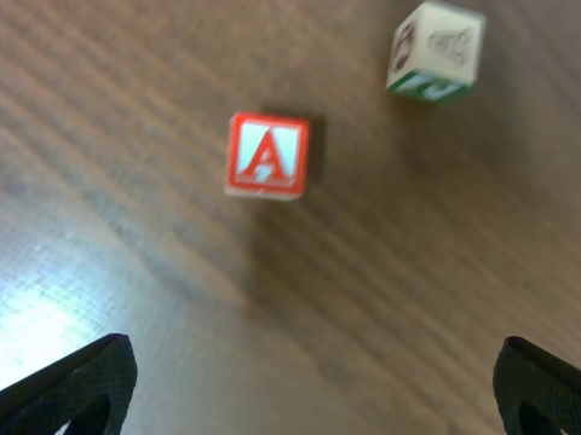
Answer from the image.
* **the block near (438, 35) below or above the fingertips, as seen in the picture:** above
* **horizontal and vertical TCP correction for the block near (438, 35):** 5.5 cm right; 6.9 cm up
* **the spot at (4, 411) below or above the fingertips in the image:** below
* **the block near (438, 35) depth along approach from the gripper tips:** 11.4 cm
